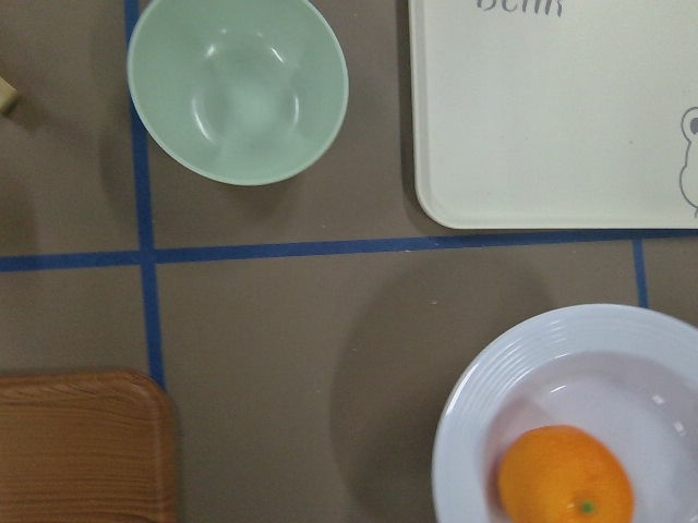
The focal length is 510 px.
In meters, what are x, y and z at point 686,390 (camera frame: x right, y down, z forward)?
(0.245, 0.092, 0.366)

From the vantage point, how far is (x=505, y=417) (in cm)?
36.4

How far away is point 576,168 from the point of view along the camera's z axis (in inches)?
16.75

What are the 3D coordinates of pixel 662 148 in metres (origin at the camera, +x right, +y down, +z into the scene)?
(0.276, -0.101, 0.443)

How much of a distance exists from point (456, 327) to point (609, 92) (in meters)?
0.244

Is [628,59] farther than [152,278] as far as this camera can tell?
Yes

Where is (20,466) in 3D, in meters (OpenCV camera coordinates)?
(-0.211, 0.131, 0.323)

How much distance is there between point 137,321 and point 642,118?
446 millimetres

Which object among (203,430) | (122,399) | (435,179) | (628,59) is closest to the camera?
(122,399)

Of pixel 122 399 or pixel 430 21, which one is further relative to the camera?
pixel 430 21

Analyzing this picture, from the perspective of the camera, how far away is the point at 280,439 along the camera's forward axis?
372mm

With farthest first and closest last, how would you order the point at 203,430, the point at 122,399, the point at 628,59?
the point at 628,59 → the point at 203,430 → the point at 122,399

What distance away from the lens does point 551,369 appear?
360 millimetres

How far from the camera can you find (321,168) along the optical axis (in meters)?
0.383

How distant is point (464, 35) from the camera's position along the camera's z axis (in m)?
0.408

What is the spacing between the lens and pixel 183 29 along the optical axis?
1.079 ft

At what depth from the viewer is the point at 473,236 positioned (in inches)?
16.04

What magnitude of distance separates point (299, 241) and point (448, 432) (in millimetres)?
171

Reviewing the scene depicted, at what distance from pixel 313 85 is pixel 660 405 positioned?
13.75 inches

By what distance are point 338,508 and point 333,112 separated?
28.5cm

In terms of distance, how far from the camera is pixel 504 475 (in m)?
0.356

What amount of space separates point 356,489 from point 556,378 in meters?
0.171

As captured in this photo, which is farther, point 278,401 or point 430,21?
point 430,21
